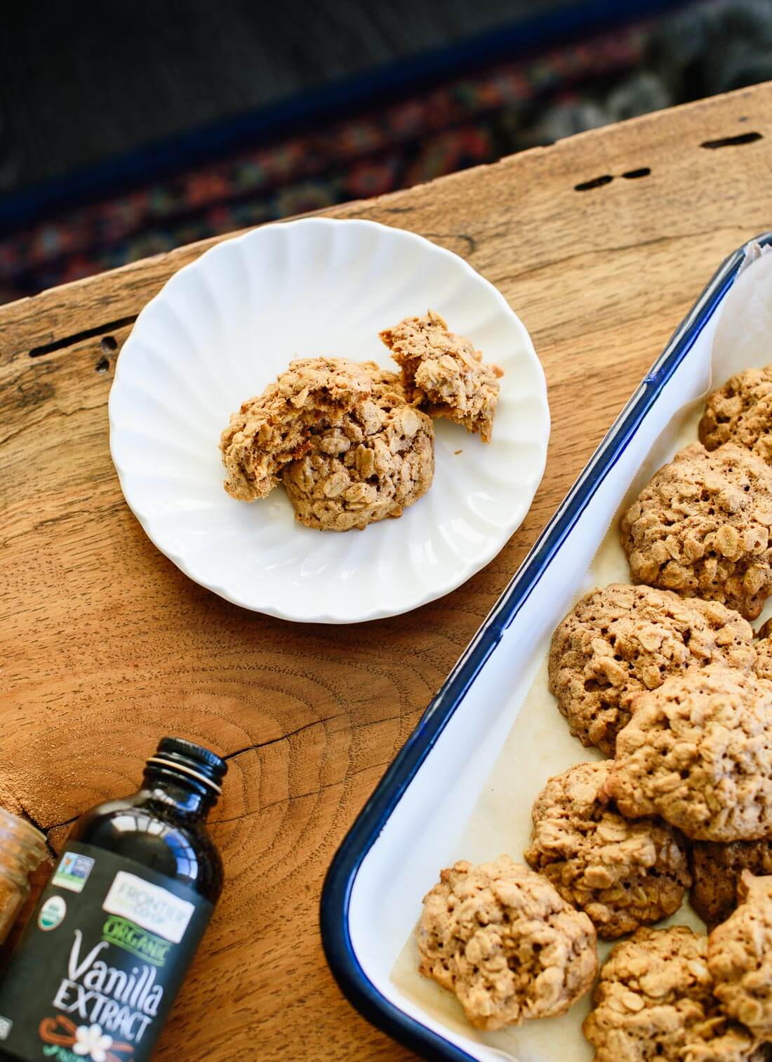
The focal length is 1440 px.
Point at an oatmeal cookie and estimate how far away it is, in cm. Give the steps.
Location: (634, 651)
Edge pixels: (551, 689), (732, 611)
Span in pixels = √((732 - 551)² + (689 - 611)²) = 197 px
True span ≈ 6.9 cm
Distance from the camera = focal length · true span / span in pixels = 1440 · 6.9 / 197 = 50.4 cm
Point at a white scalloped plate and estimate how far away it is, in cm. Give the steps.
Location: (250, 352)
Edge pixels: (125, 345), (530, 498)
Span in pixels = √((530 - 125)² + (498 - 345)²) = 433 px
True span ≈ 16.6 cm
Distance from the camera = focal length · true span / span in pixels = 1440 · 16.6 / 433 = 55.2 cm
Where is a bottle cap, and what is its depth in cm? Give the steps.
Location: (189, 761)
Edge pixels: (156, 749), (224, 775)
Span in pixels = √((224 - 156)² + (775 - 749)²) = 73 px
True span ≈ 2.4 cm
Distance from the camera = focal length · true span / span in pixels = 1440 · 2.4 / 73 = 47.3 cm
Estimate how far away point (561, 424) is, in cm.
58.1
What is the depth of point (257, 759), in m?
0.53
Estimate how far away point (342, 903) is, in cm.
45.9
